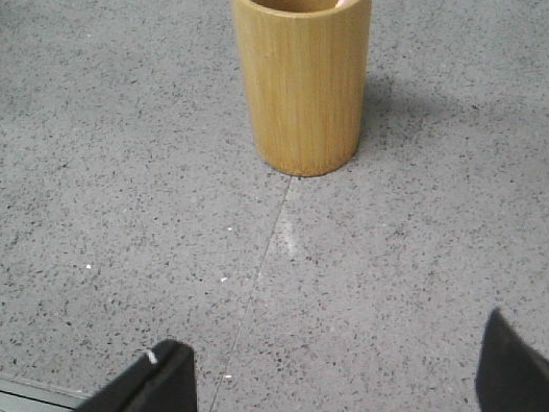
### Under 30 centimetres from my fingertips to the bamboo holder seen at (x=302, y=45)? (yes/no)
yes

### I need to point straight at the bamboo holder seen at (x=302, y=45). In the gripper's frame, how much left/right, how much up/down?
left by 1.6 centimetres, up by 6.8 centimetres

